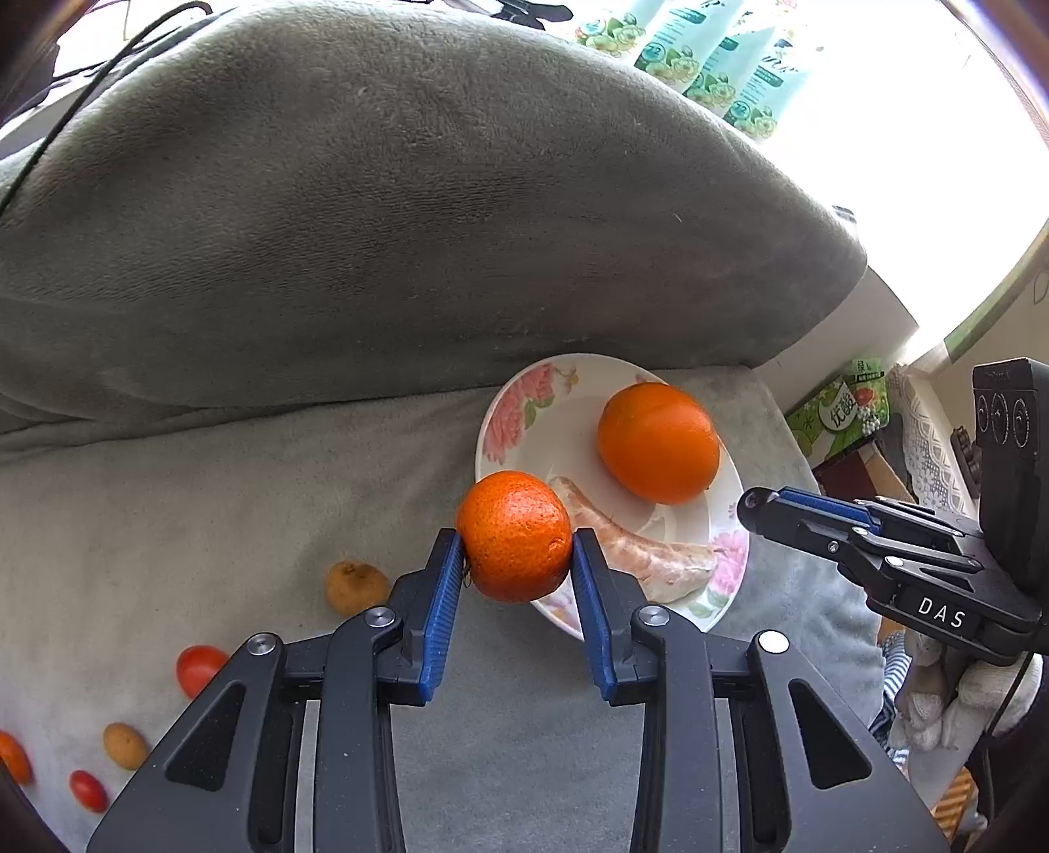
Range to the brown fruit in centimeters? Answer: 14.9cm or so.
The mandarin less wide than 2cm? Write 1 for yes and 0 for no. Answer: 0
What's the length of the vector from the brown fruit seen at (355,586) to the flowered plate seen at (509,410) in centimeters? Answer: Estimated: 11.8cm.
Along the viewing direction, how far away is the grey blanket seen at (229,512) in centimeters? Answer: About 16.1cm.
